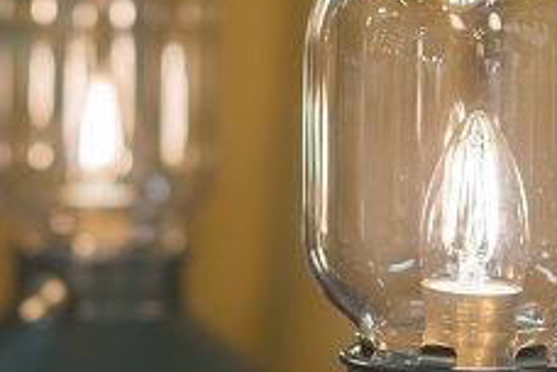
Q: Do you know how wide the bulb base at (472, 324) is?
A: 3.2 centimeters.
